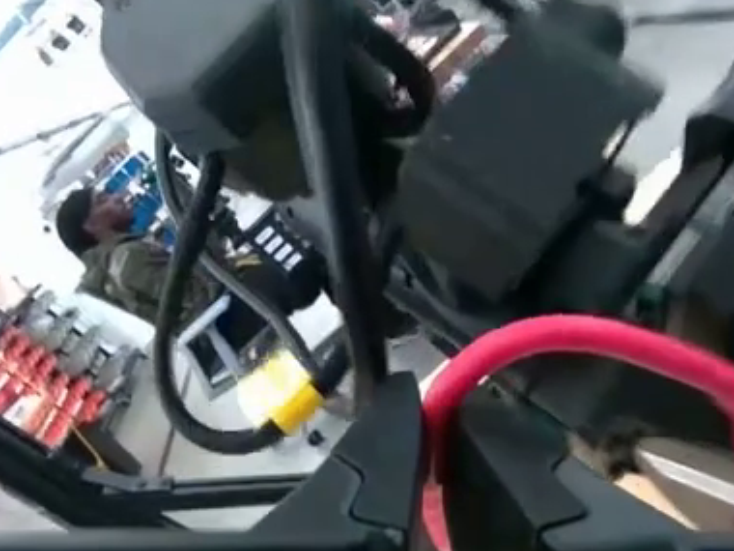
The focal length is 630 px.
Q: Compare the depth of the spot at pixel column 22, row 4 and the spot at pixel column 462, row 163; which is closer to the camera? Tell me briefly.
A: The spot at pixel column 462, row 163, I think.
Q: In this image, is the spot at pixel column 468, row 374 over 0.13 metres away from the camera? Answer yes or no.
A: No.
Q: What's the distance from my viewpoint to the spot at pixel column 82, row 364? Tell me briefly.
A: 4.49 metres.
